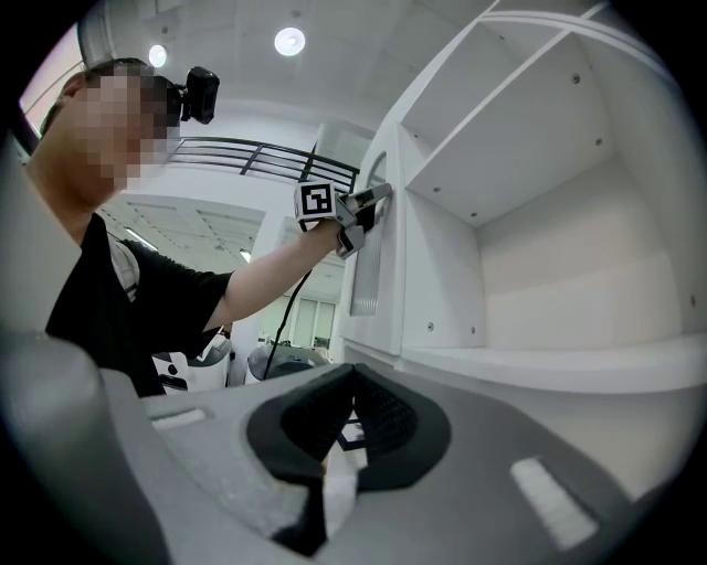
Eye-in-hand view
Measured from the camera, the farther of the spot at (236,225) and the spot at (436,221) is the spot at (236,225).
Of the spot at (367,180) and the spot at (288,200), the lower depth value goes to the spot at (367,180).
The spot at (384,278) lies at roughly 11.6 inches from the camera.
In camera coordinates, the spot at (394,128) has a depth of 15.6 inches.
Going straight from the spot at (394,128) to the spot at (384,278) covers 18.8 inches.
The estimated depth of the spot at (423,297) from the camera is 10.5 inches.
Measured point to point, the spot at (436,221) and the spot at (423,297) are 7.0 inches apart.
